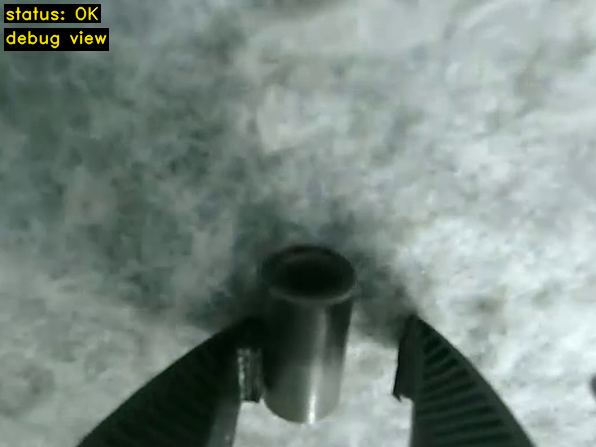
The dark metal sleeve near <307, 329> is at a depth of 9.7 cm.
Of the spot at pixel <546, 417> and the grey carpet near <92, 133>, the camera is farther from the spot at pixel <546, 417>.
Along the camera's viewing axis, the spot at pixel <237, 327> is 10.8 cm out.
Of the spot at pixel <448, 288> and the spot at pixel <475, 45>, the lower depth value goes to the spot at pixel <475, 45>.
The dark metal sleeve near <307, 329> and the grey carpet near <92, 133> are 5.1 cm apart.
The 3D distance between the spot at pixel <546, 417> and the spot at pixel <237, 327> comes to 9.6 cm.
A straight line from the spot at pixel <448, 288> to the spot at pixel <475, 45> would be 5.2 cm long.
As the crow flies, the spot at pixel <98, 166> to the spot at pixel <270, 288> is 3.7 cm.
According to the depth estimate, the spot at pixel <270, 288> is 9.8 cm from the camera.
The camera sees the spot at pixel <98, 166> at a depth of 8.9 cm.
